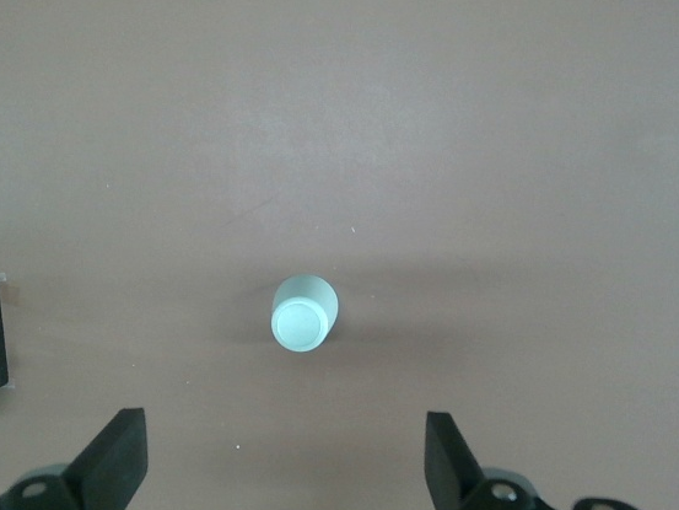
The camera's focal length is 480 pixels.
What's the distance from my viewpoint to the spot at pixel (535,65) in cm? Leave out the unit.
Answer:
51.9
How long would a straight line from the spot at pixel (513,0) to the spot at pixel (535,65) be in cm? Leave out the unit.
Answer:
7.3
Would you say the spot at pixel (613,76) sits under 30 cm away from the camera? Yes or no?
Answer:
no
Find the depth of the spot at pixel (211,495). Report lengths in cm. Leave out the unit.
Answer:
58.6
From this vantage point, how far off is the spot at pixel (16,391) in cm? Leave out the unit.
Answer:
56.9
Could you estimate how far the spot at pixel (190,348) is from the camera in cm? Leave out the unit.
Answer:
56.2
